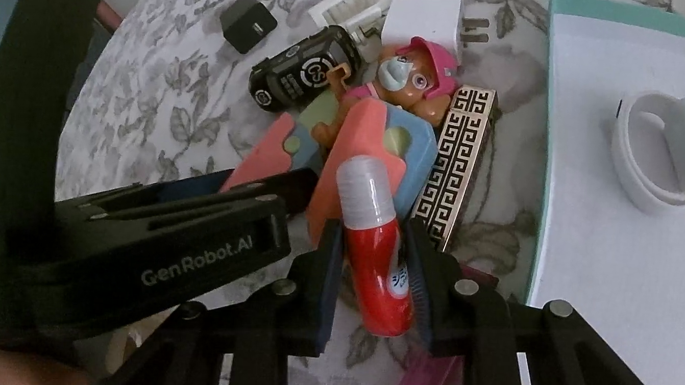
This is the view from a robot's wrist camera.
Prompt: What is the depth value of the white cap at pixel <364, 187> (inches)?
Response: 4.2 inches.

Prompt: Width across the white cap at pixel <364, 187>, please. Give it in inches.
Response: 0.7 inches.

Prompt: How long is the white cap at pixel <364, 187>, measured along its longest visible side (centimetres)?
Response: 2.5 centimetres.

